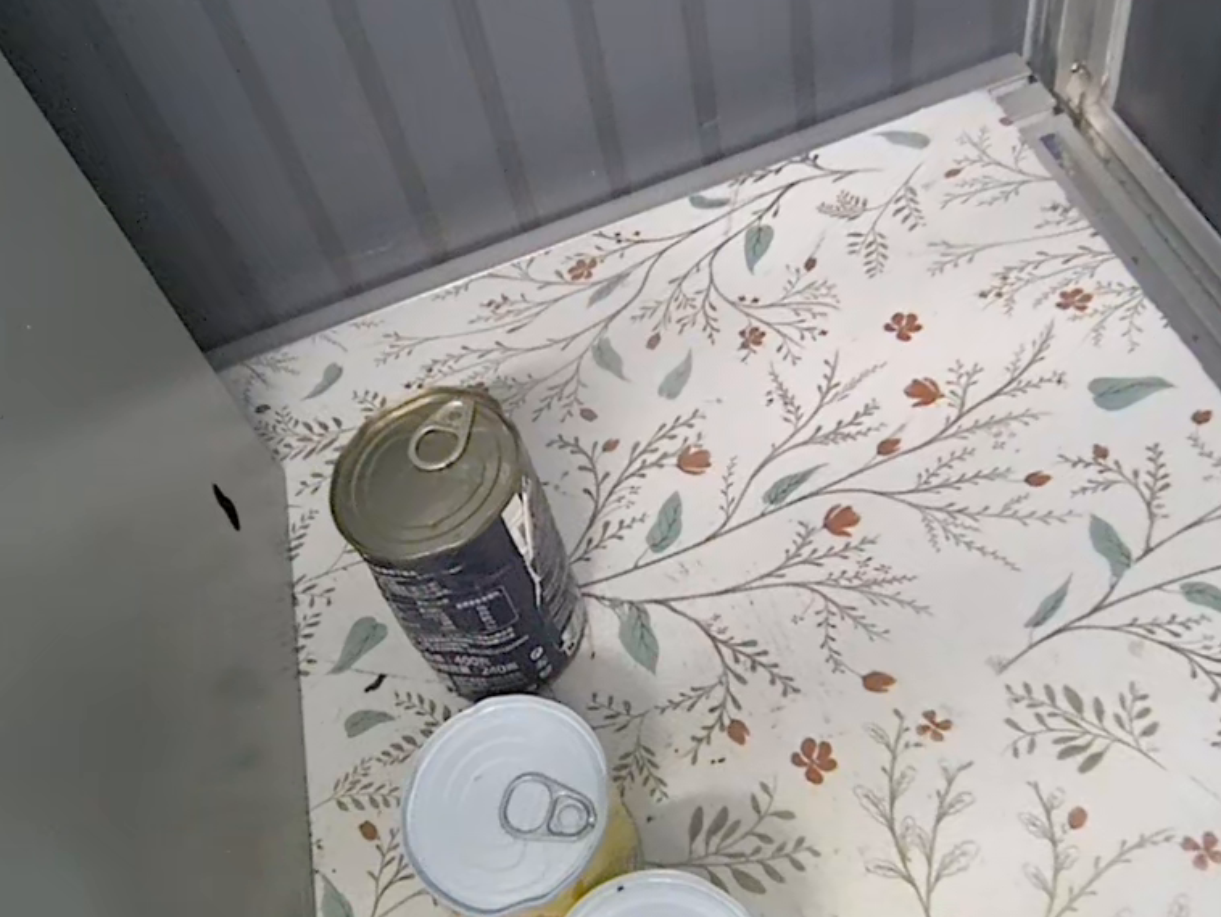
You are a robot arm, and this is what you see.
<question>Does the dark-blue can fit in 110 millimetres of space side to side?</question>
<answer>yes</answer>
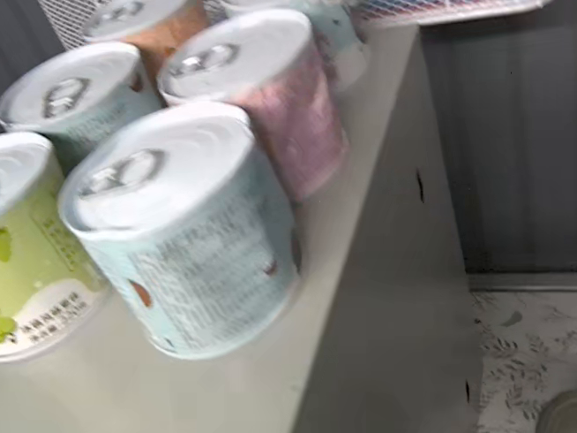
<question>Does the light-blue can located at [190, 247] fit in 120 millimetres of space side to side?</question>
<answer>yes</answer>
